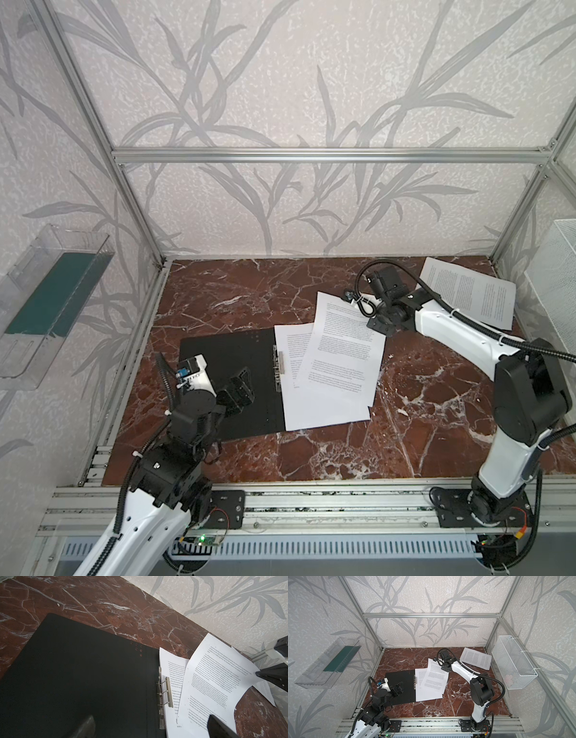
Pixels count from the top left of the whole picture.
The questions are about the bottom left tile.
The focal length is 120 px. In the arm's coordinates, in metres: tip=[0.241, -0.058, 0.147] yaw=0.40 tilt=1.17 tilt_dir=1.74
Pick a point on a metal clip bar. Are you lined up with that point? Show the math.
Metal clip bar: at (169, 692)
Spot straight below the gripper: (108, 736)
Error right in the picture ≈ 0.115 m
Error up in the picture ≈ 0.082 m
Picture right, in the arm's axes = (cos(yaw), sin(yaw)) = (cos(0.40), sin(0.40)) = (0.921, 0.389)
Picture up, in the arm's axes = (-sin(yaw), cos(yaw)) = (-0.389, 0.921)
Move = error right × picture right + error up × picture up = 0.115 × (0.921, 0.389) + 0.082 × (-0.389, 0.921) = (0.074, 0.120) m
New position = tip + move = (0.241, -0.058) + (0.074, 0.120) = (0.315, 0.062) m
Distance to move = √(0.074² + 0.120²) = 0.141 m
Lined up (within 0.02 m)? 0.141 ≥ 0.02, so no
